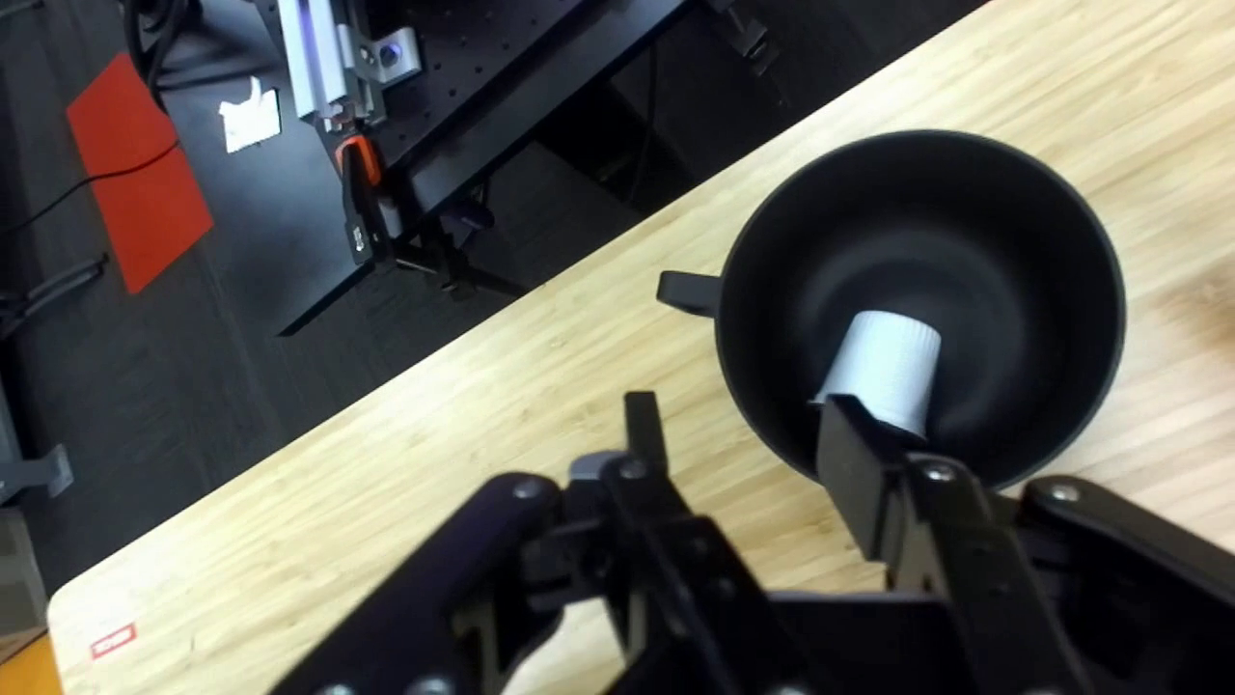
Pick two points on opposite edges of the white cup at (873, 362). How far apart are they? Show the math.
Physical span ~ 3.9 cm
Endpoints: (839, 351), (933, 383)
Span in the image = sqrt((933 - 839)**2 + (383 - 351)**2) = 99 px
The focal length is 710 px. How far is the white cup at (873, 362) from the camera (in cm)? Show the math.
Depth = focal length * physical span / span in the image = 710 * 3.9 / 99 = 28.0 cm
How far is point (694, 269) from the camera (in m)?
0.361
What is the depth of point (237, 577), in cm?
46.0
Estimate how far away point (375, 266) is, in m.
0.524
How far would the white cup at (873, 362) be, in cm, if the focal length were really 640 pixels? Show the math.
Depth = focal length * physical span / span in the image = 640 * 3.9 / 99 = 25.2 cm
